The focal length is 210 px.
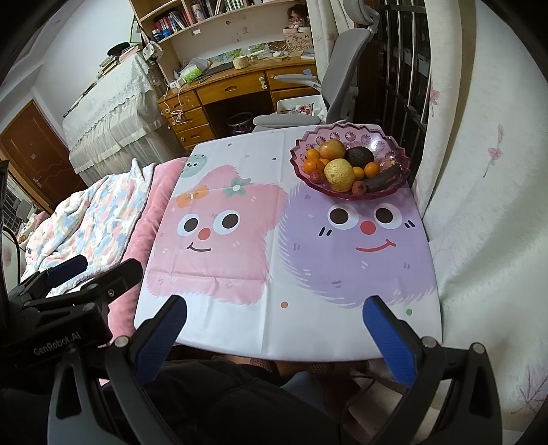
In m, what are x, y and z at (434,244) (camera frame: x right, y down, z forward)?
(0.317, 0.016, 0.329)

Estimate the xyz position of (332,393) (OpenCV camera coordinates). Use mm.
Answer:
(260, 709, 726)

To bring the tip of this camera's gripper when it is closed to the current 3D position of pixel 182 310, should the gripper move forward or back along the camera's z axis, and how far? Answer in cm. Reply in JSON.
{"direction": "back", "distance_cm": 2.1}

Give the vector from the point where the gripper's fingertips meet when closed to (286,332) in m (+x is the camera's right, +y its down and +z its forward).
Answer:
(0.019, 0.132, 0.208)

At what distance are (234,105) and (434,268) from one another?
6.169ft

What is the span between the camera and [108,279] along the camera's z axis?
0.10 metres

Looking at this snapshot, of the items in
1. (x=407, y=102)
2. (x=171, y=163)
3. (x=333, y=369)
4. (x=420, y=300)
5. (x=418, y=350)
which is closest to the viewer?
(x=418, y=350)

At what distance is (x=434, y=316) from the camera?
0.28 metres

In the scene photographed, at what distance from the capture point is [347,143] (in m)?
0.50

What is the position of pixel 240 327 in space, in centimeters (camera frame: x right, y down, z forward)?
(-6.4, 16.9, 35.7)

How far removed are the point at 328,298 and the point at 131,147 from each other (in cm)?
188.6

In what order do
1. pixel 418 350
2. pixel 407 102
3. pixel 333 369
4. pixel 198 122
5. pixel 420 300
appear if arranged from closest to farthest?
1. pixel 418 350
2. pixel 420 300
3. pixel 407 102
4. pixel 333 369
5. pixel 198 122

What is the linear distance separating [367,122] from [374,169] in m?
0.71

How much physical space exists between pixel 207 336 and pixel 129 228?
0.66 m

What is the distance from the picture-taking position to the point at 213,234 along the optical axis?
0.47m

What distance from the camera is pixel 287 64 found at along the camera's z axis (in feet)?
3.07

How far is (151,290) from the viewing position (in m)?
0.44

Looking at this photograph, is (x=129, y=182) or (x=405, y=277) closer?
(x=405, y=277)

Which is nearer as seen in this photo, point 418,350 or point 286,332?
point 418,350

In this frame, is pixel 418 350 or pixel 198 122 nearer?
pixel 418 350

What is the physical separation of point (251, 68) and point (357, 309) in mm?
1384

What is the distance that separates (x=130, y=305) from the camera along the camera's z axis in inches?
23.53

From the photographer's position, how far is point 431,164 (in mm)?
286

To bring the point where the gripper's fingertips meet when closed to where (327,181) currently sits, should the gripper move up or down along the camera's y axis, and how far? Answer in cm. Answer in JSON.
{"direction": "up", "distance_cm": 14.7}

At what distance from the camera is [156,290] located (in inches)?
17.07

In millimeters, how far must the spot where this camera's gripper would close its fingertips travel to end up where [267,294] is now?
261

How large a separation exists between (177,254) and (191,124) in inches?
51.60
